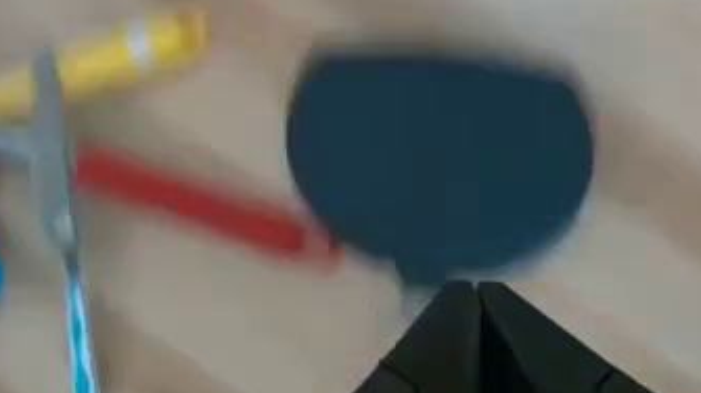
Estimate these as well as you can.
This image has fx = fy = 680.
**If I'm looking through this camera, how far away is the point at x=409, y=30 (inches)? No need to be exact.**
12 inches

**If I'm looking through this camera, how far away is the point at x=620, y=224 (inches)? No need to be exact.**
12 inches

**If I'm looking through this camera, how far away is the point at x=595, y=362 (inches)? No need to be exact.**
3 inches

**If I'm looking through this camera, how far away is the point at x=455, y=136 (inches)? No need to be exact.**
11 inches

